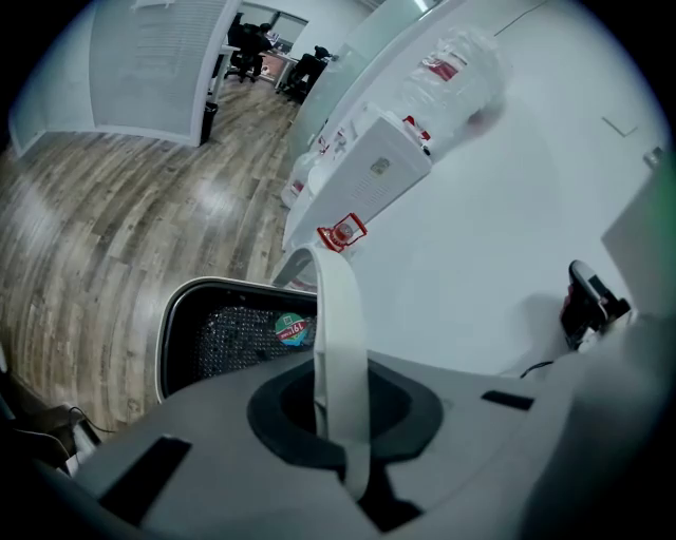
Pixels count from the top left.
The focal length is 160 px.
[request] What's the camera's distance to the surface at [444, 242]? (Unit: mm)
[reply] About 421 mm from the camera.
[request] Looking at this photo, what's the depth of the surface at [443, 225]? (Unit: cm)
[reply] 43.0 cm from the camera.
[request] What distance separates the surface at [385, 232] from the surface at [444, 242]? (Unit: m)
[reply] roughly 0.262 m
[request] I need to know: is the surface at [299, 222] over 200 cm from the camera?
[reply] No.
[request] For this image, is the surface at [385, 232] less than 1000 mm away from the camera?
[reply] Yes.
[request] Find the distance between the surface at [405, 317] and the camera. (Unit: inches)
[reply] Maybe 18.9 in.
